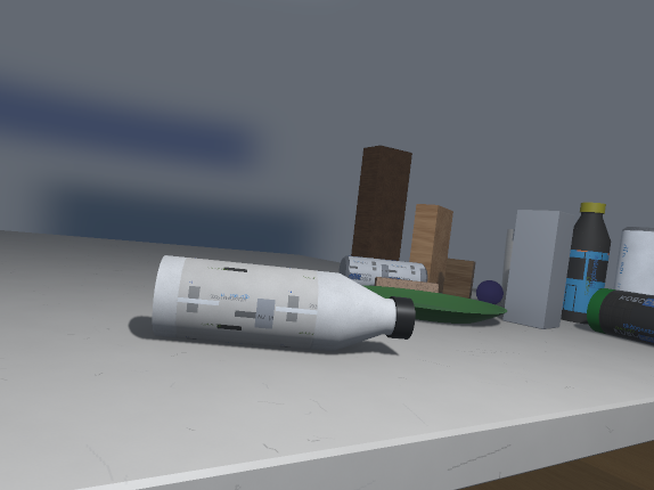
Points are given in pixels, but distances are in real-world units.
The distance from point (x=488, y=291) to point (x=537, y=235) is 18 centimetres.
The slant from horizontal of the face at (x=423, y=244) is 90 degrees.
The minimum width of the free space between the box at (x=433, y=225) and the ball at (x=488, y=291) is 8 centimetres.
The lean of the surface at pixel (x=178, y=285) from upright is 25 degrees.
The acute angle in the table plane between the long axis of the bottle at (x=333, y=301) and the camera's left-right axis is 10 degrees.
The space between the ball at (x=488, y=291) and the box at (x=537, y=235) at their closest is 11 centimetres.
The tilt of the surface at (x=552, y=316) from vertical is 0 degrees.
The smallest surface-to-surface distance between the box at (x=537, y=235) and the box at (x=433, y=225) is 19 centimetres.
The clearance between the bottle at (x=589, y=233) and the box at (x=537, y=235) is 9 centimetres.
